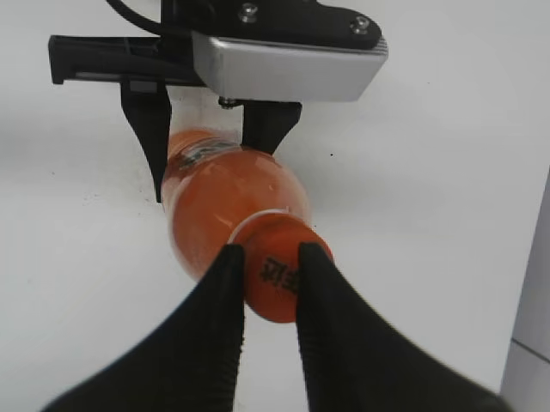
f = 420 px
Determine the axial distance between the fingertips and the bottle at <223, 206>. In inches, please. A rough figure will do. 1
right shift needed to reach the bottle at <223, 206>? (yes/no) No
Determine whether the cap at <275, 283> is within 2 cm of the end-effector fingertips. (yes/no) Yes
